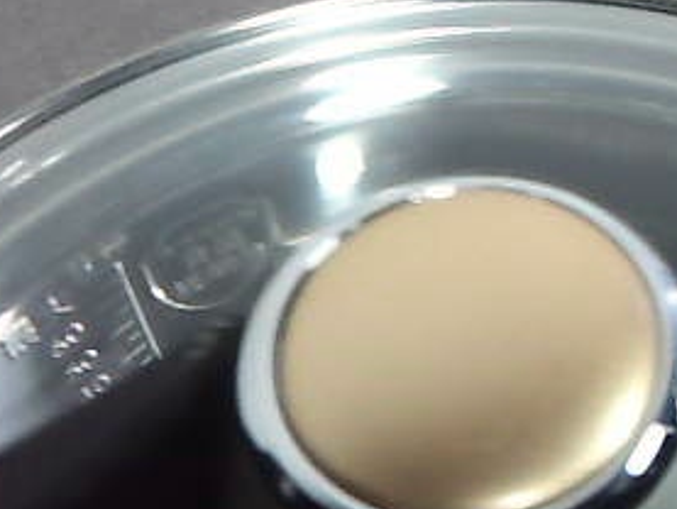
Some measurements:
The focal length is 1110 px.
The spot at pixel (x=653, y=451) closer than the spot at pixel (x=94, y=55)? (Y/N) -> Y
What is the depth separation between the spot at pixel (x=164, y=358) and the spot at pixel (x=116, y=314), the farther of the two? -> It's 3.9 inches deeper.
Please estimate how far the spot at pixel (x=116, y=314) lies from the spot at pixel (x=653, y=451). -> Around 5.4 inches, point to point.
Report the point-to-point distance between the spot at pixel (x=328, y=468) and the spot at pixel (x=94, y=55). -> It comes to 14.1 inches.
